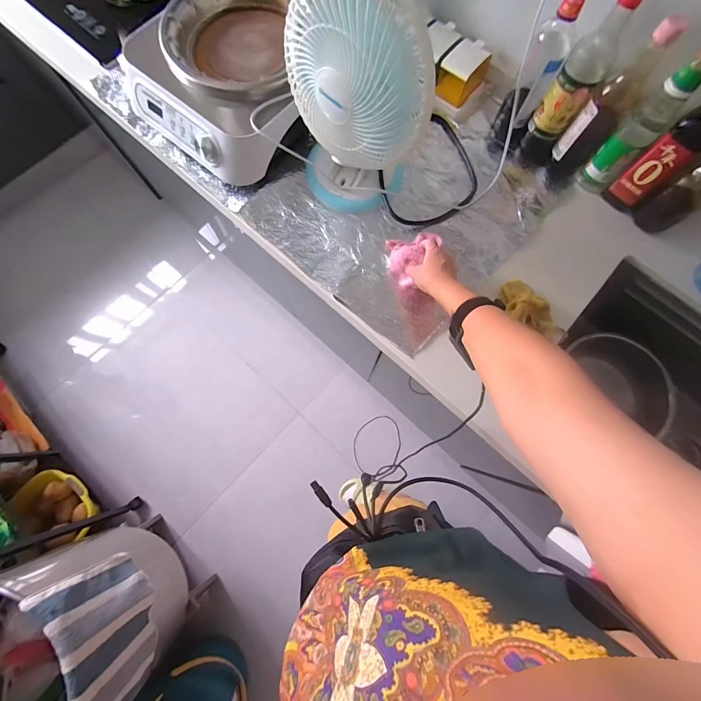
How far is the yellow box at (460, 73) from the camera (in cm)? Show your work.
Edges: (483, 44), (444, 101)
Actual span ≈ 14.1 cm
Span in pixels = √((483 - 444)² + (101 - 44)²) = 69 px
Focal length ≈ 330 px
Depth = focal length · actual span / span in pixels = 330 · 14.1 / 69 = 67.4 cm
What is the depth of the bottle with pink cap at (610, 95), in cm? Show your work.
Edges: (686, 20), (545, 181)
Actual span ≈ 37.3 cm
Span in pixels = √((686 - 545)² + (181 - 20)²) = 214 px
Depth = focal length · actual span / span in pixels = 330 · 37.3 / 214 = 57.5 cm
